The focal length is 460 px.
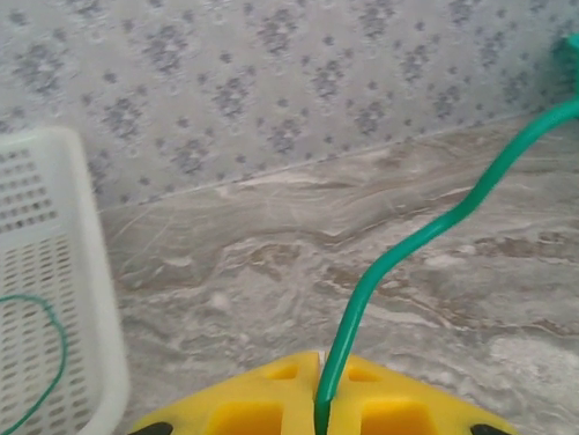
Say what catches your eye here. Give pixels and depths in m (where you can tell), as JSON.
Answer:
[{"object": "white basket", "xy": [8, 277], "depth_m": 0.450}, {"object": "green cable", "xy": [62, 345]}]

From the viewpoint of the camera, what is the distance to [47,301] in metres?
0.42

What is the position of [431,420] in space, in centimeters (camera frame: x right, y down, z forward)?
(2.0, 2.9, 6.4)

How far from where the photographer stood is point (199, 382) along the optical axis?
1.189 ft

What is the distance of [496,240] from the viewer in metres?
0.46

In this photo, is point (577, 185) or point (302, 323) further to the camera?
point (577, 185)

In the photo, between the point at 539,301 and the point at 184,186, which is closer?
the point at 539,301

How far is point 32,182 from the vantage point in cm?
47.0

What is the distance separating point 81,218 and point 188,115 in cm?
19.2

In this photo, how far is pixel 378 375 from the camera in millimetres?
79

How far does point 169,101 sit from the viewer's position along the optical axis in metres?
0.49

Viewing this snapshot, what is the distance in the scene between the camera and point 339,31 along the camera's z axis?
494mm

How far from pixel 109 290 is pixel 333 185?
0.992 ft

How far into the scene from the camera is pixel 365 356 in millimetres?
370

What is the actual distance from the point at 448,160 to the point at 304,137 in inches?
7.29

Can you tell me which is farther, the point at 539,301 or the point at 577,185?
the point at 577,185

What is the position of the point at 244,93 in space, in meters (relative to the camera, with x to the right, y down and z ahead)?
(-0.050, -0.139, 0.506)

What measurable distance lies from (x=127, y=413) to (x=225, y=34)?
355 mm
